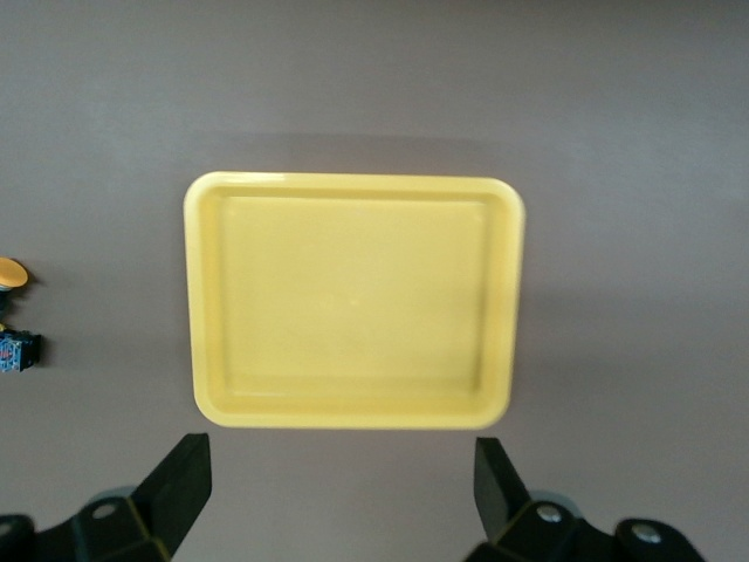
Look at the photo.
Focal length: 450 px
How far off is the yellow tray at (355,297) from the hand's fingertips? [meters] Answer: 0.326
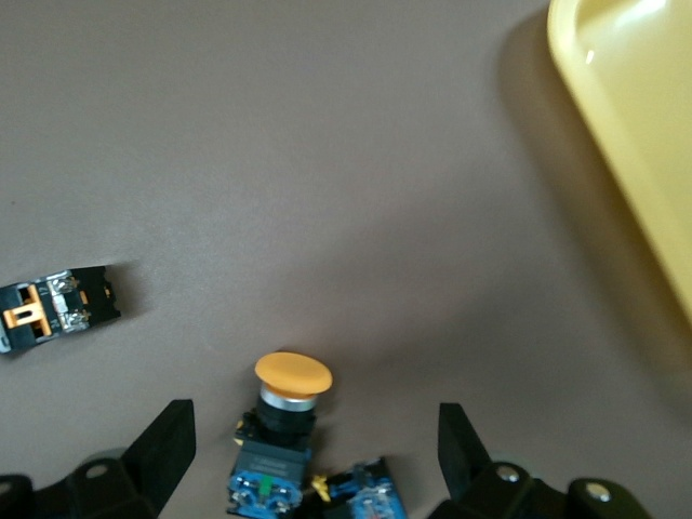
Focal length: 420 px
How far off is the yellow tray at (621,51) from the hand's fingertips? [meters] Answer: 0.248
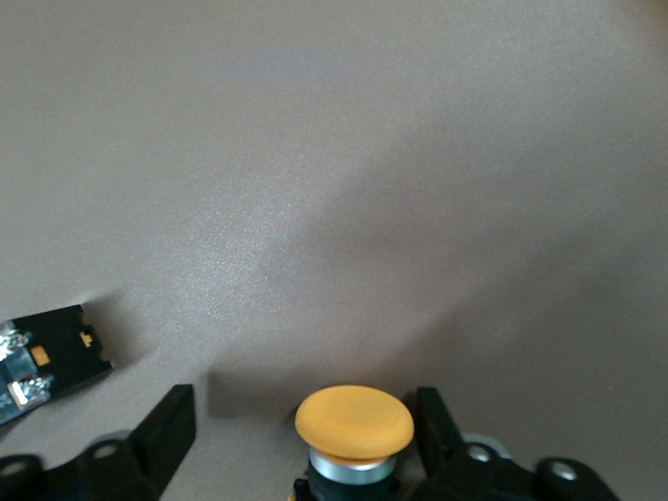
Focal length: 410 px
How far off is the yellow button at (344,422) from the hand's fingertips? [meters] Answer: 0.040
